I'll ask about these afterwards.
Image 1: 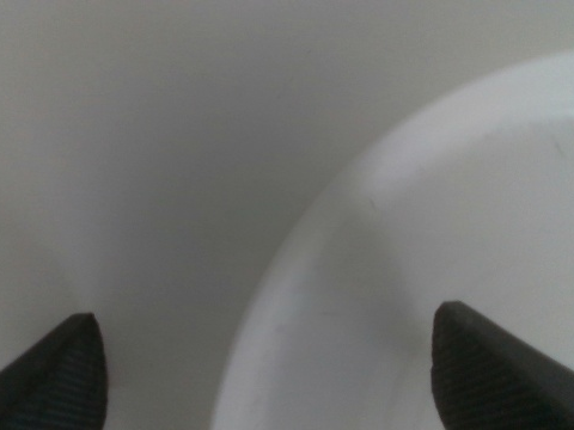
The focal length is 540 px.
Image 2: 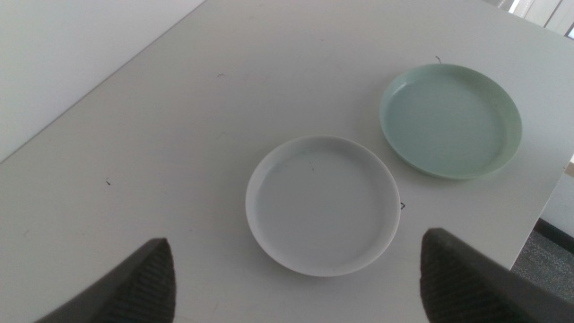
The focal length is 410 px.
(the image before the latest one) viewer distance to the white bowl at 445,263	150 mm
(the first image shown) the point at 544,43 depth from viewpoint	158 mm
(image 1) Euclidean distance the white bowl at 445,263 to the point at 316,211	38 mm
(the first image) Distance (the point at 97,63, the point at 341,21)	66 mm
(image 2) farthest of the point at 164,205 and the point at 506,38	the point at 506,38
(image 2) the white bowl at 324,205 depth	515 mm
